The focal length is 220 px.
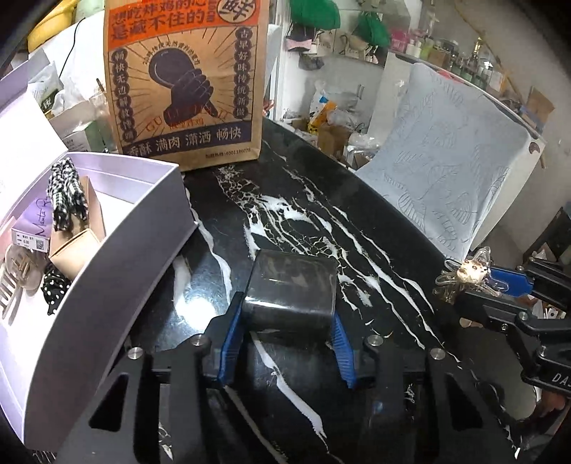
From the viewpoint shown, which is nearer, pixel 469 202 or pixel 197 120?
pixel 197 120

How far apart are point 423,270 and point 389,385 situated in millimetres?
139

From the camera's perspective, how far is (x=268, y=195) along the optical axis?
200 mm

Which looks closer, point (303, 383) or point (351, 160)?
point (303, 383)

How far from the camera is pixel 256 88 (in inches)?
6.82

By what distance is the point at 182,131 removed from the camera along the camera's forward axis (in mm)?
178

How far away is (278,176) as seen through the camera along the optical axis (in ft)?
0.72

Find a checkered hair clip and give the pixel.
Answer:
(65, 194)

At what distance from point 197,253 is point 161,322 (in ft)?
0.19

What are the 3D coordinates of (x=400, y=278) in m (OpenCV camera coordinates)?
(0.092, 0.029, 0.154)

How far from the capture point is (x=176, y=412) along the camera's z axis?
4.2cm

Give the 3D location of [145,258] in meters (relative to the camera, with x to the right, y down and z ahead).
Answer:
(-0.087, 0.010, 0.117)

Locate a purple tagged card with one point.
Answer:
[33, 221]

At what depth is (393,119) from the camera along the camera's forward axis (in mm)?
1196

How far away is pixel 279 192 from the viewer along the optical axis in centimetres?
20.4

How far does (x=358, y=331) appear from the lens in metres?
0.09

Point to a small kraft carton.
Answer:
(76, 242)

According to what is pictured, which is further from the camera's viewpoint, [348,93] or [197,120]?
[348,93]

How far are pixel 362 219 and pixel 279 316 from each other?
0.431 feet

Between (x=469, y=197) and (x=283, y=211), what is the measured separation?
60.6cm

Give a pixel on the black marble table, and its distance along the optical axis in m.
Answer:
(356, 221), 0.189 m
